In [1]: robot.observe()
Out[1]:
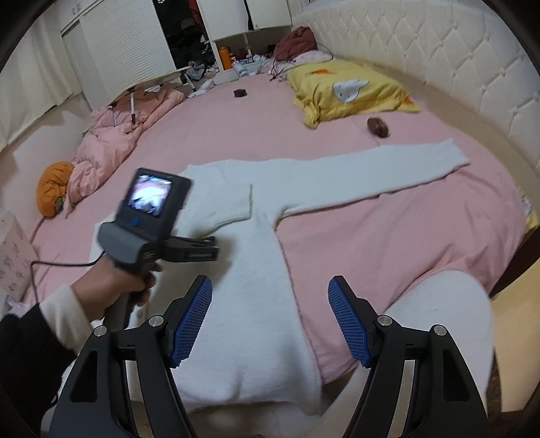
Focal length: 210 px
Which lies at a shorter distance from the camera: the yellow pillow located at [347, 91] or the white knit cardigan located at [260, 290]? white knit cardigan
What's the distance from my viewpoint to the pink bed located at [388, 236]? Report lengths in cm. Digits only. 26.6
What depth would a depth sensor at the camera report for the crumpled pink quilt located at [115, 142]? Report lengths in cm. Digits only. 72.8
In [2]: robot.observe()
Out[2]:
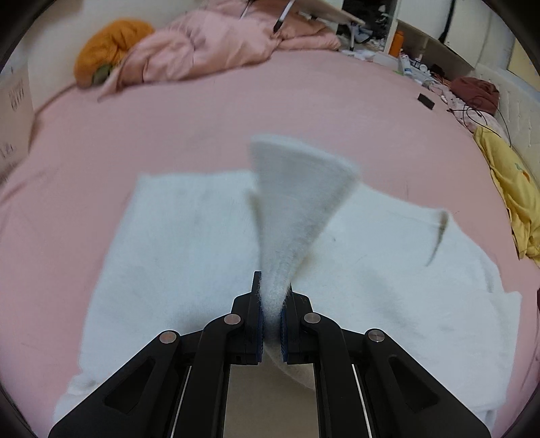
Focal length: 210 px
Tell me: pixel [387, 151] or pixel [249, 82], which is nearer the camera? pixel [387, 151]
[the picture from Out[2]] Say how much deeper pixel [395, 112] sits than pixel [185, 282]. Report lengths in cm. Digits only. 24.0
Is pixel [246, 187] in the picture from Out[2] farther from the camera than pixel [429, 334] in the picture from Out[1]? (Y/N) Y.
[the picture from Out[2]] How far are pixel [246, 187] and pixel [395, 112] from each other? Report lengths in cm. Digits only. 44.1
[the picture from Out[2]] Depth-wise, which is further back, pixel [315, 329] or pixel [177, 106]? pixel [177, 106]
